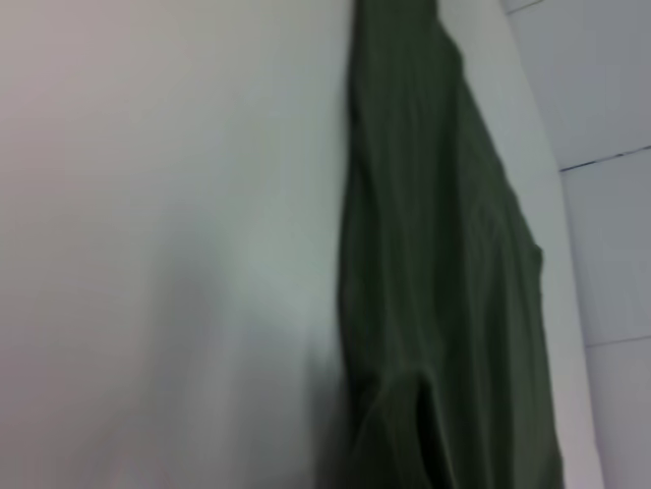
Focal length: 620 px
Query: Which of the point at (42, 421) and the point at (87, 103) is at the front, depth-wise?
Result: point at (42, 421)
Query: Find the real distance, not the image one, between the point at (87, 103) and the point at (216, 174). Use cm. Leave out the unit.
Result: 5.6
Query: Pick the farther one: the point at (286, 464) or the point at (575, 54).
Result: point at (575, 54)
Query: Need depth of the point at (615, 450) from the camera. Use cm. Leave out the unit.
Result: 94.8
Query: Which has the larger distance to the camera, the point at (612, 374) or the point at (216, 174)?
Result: point at (612, 374)
